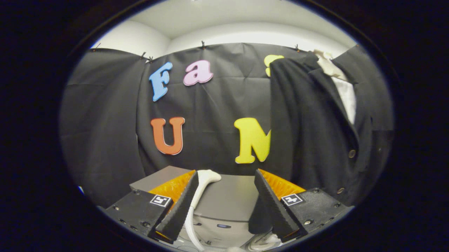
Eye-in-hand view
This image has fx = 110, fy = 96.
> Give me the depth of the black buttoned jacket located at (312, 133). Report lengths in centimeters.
From where the picture was taken, the black buttoned jacket located at (312, 133) is about 17.0 cm away.
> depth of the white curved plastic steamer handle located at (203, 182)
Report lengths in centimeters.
The z-distance from the camera to the white curved plastic steamer handle located at (203, 182) is 35.4 cm.
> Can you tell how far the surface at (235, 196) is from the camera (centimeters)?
In this image, the depth of the surface at (235, 196) is roughly 31.0 cm.
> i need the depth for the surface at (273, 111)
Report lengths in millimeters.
The surface at (273, 111) has a depth from the camera of 247 mm.
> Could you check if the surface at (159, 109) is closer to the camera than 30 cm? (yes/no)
No.
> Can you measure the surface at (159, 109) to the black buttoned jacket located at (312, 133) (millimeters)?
The Euclidean distance from the surface at (159, 109) to the black buttoned jacket located at (312, 133) measures 869 mm.
